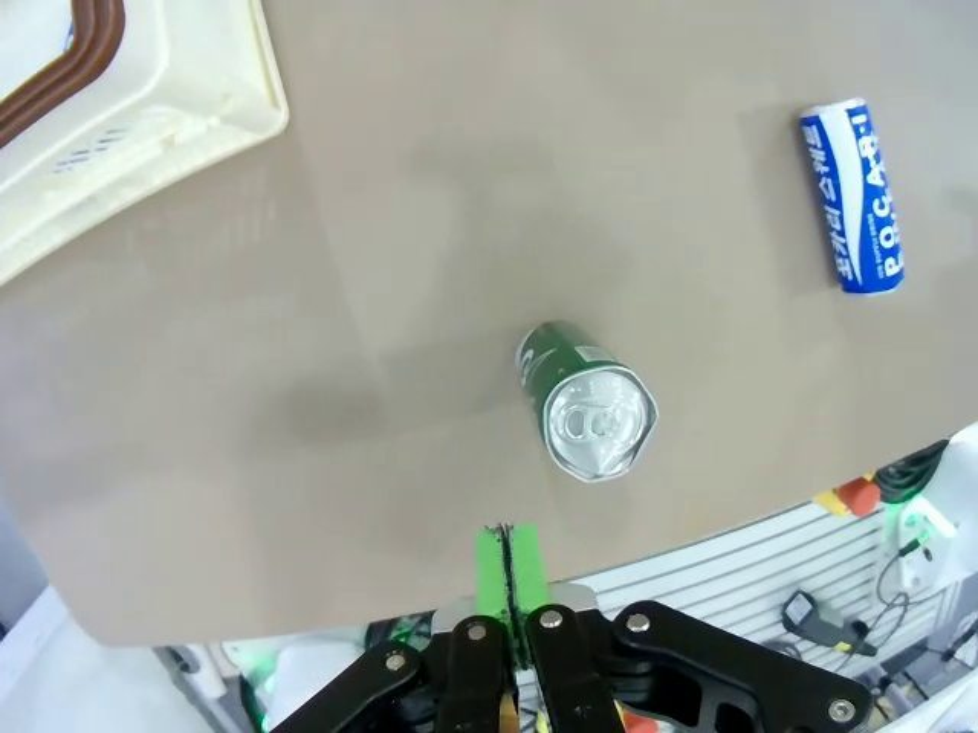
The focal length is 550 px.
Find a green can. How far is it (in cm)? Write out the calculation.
Location: (587, 405)
Edges: (544, 445), (612, 357)
Size in pixels = √((612 − 544)² + (445 − 357)²) = 111 px
Real size ≈ 4.8 cm
Distance = focal length × real size ÷ size in pixels = 550 × 4.8 ÷ 111 = 23.8 cm
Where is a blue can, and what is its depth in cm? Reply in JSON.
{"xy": [856, 193], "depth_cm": 30.2}
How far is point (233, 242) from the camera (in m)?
0.311
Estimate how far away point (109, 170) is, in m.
0.192
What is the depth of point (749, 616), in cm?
60.5
